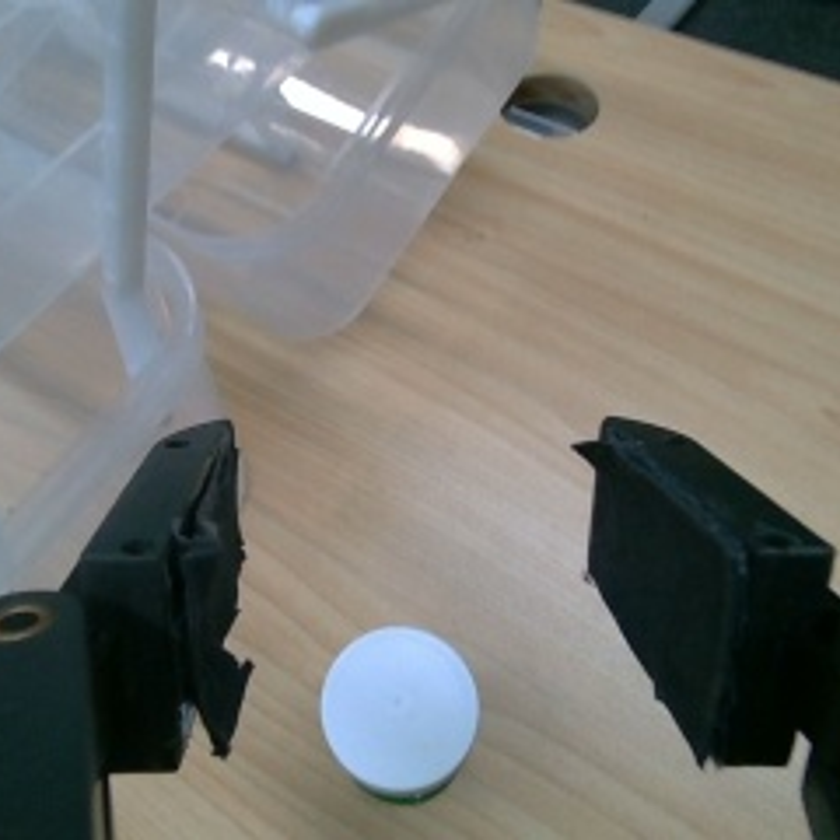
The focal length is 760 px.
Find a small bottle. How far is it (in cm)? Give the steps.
Pixel: (400, 715)
Endpoints: (342, 651), (458, 768)
Size in pixels = √((458 - 342)² + (768 - 651)²) = 165 px
Real size ≈ 4.0 cm
Distance = focal length × real size / size in pixels = 760 × 4.0 / 165 = 18.4 cm
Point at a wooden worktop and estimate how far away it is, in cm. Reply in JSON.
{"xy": [733, 264], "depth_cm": 32.4}
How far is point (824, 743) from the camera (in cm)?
6.9
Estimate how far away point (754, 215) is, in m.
0.337
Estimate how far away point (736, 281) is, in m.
0.319
